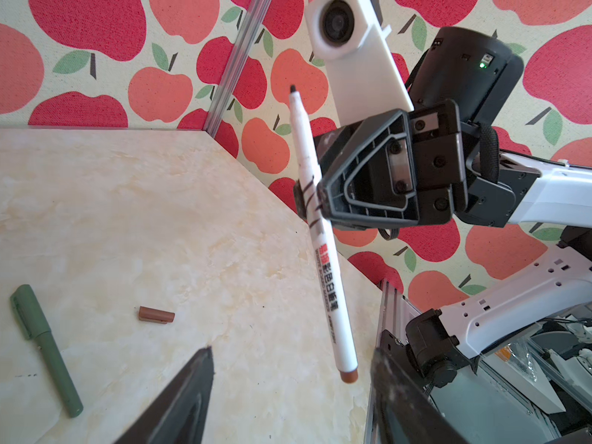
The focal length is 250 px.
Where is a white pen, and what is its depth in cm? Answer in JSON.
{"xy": [310, 171], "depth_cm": 10.9}
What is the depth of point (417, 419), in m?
0.063
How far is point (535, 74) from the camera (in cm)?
51.3
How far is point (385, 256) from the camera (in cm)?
74.4
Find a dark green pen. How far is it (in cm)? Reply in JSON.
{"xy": [24, 302], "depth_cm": 24.9}
